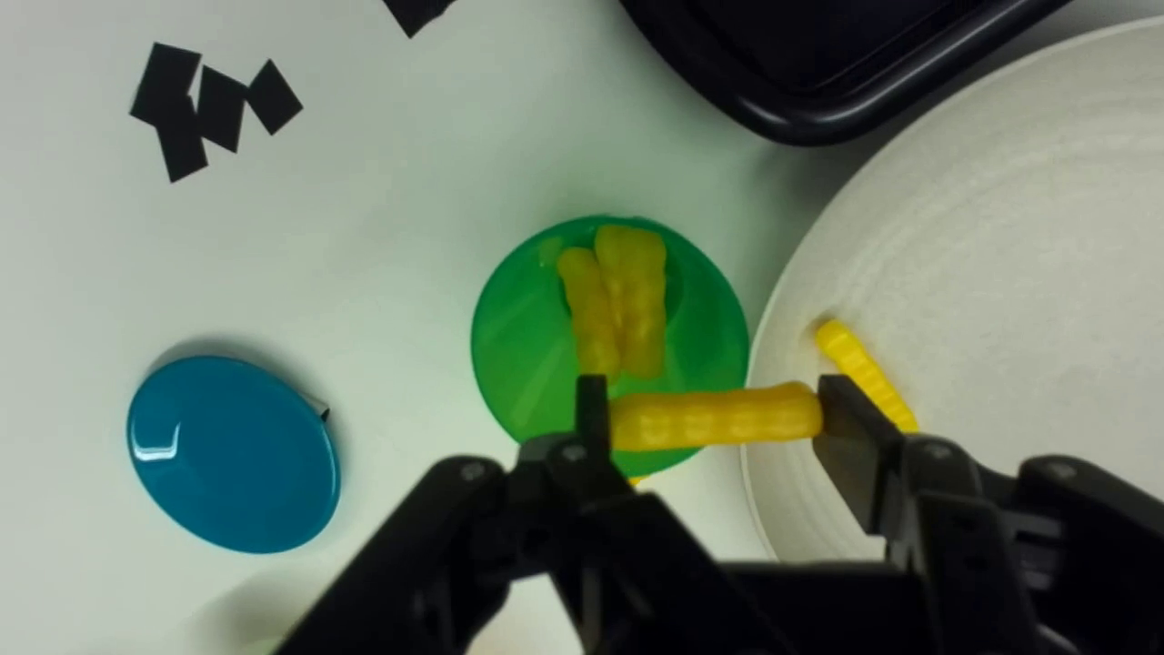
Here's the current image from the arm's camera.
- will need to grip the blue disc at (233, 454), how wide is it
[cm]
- About 10 centimeters across.
